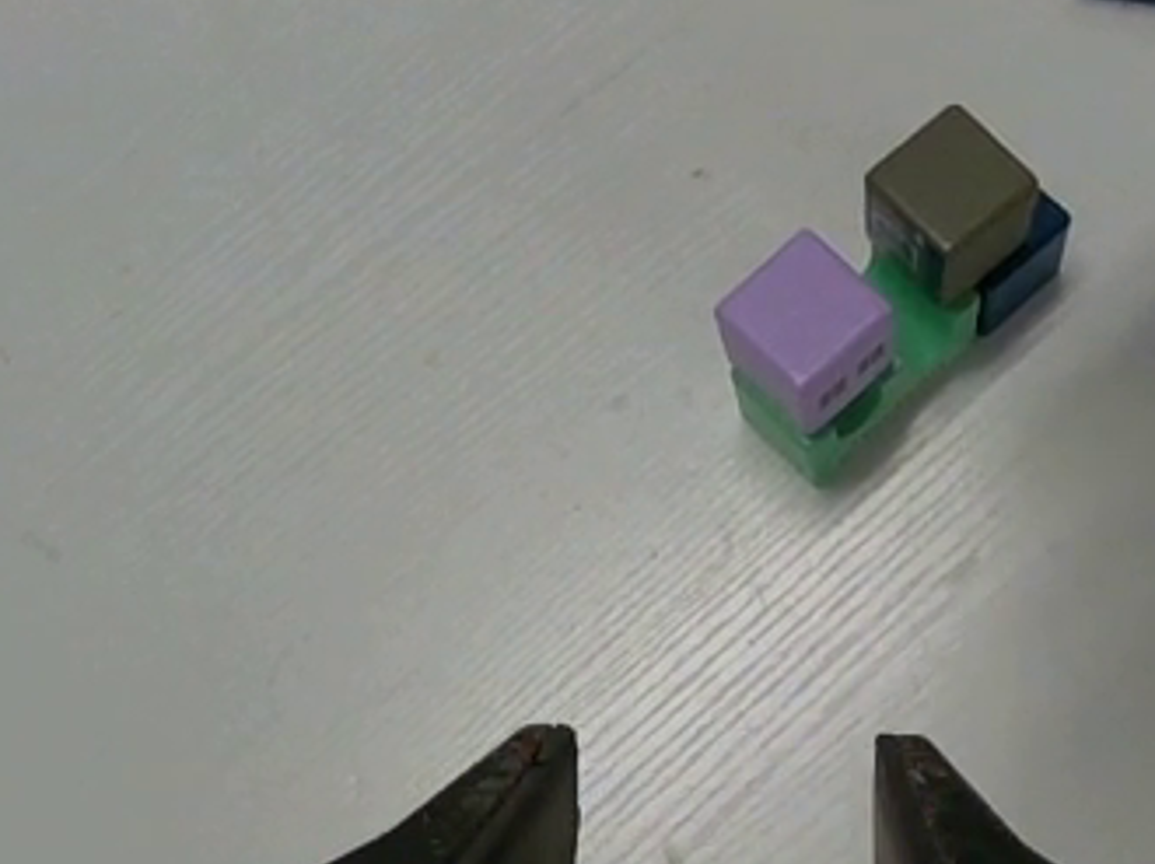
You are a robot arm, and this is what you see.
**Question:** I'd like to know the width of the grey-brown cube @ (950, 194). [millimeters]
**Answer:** roughly 36 millimeters

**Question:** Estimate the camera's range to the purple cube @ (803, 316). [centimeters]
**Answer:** The camera is 30.8 centimeters from the purple cube @ (803, 316).

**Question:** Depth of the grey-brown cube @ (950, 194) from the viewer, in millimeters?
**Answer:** Around 313 millimeters.

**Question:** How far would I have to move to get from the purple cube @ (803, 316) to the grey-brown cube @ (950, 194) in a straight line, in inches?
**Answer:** 1.8 inches or so.

